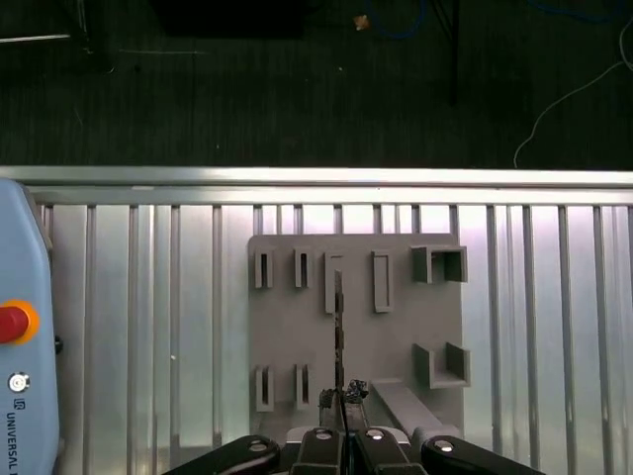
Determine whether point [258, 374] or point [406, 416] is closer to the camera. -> Point [406, 416].
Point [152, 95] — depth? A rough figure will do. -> Around 45 inches.
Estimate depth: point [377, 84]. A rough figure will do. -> Around 48 inches.
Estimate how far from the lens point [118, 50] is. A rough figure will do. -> Around 45 inches.
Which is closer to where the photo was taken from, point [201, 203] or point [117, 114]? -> Point [201, 203].
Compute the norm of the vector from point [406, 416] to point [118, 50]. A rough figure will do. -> Around 51 inches.
